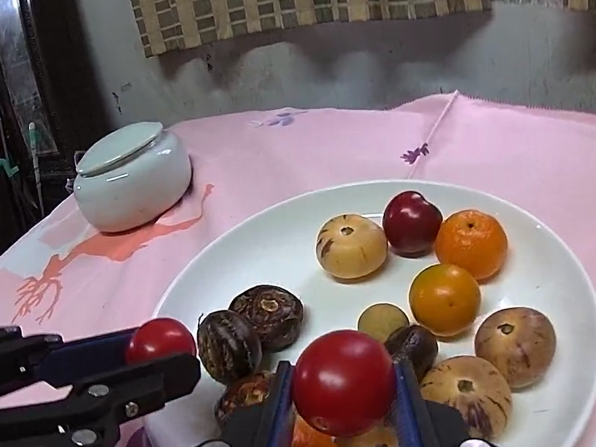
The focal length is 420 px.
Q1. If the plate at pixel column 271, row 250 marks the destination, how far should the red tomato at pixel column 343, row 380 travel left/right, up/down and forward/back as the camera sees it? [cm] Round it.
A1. left: 5 cm / up: 4 cm / forward: 19 cm

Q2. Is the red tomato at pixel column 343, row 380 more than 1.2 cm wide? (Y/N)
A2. Y

